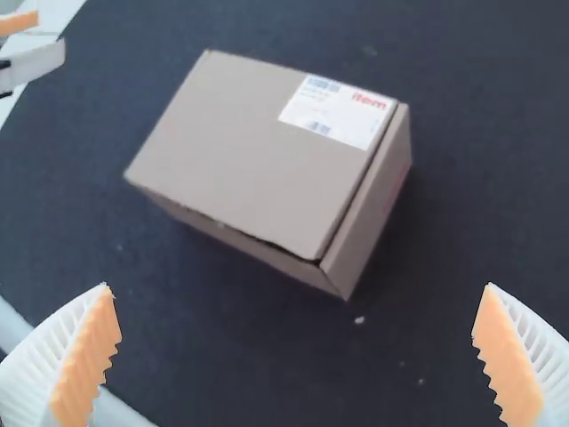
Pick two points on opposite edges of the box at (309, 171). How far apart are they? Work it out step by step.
True size ≈ 19.1 cm
Edges: (169, 104), (389, 210)
Size in pixels = √((389 − 169)² + (210 − 104)²) = 244 px
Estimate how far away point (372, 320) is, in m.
0.363
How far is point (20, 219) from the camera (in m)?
0.499
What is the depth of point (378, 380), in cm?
34.6
